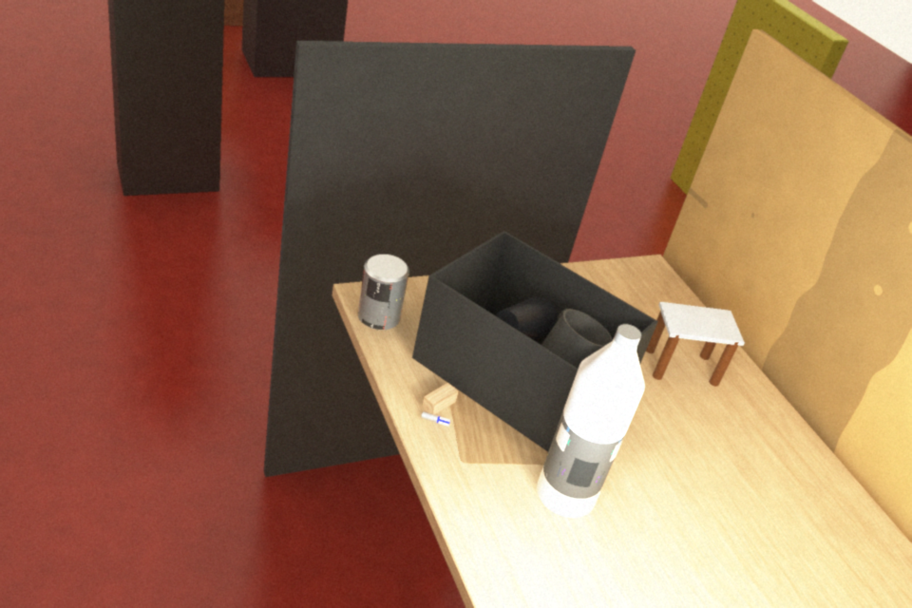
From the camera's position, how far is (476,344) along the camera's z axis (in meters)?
1.383

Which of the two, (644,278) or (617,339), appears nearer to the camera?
(617,339)

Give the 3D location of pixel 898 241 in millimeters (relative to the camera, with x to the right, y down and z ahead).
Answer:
(663, -93, 1366)

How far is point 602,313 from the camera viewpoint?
1460mm

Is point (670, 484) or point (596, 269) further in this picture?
point (596, 269)

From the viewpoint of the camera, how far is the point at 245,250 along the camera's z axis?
3.074 metres

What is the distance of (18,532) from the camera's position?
209.5 cm

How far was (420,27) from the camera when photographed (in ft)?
15.958

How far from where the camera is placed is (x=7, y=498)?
85.04 inches

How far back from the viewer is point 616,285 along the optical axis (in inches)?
69.39

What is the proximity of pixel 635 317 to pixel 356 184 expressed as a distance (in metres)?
0.707

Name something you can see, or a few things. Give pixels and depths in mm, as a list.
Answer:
- bottle [592, 426]: 1182 mm
- cup [530, 316]: 1413 mm

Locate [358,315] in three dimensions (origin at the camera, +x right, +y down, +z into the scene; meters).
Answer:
(-0.164, 0.020, 1.538)

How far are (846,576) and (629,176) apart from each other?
2.851 metres

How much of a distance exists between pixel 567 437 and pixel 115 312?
1912 mm

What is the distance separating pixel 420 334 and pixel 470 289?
0.431ft

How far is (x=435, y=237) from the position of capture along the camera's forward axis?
2036 mm

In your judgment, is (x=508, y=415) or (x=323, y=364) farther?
(x=323, y=364)
